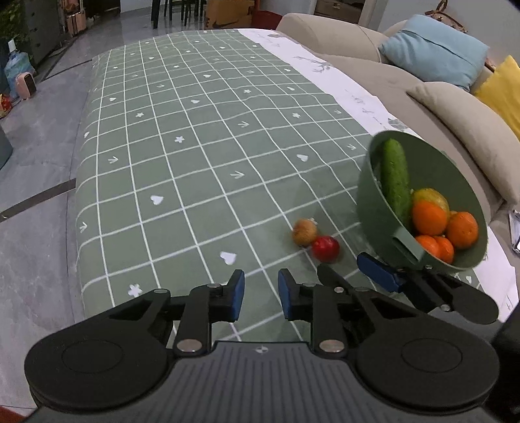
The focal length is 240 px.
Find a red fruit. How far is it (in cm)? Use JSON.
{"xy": [326, 249], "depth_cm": 22.7}
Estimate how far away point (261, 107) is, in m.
0.379
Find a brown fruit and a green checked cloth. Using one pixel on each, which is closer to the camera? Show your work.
Brown fruit: pixel (305, 232), depth ≈ 23.4 cm
Green checked cloth: pixel (201, 146), depth ≈ 31.0 cm
Compare the depths: 23.4 < 31.0
Answer: brown fruit
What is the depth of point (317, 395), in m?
0.042
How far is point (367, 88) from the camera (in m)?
0.524
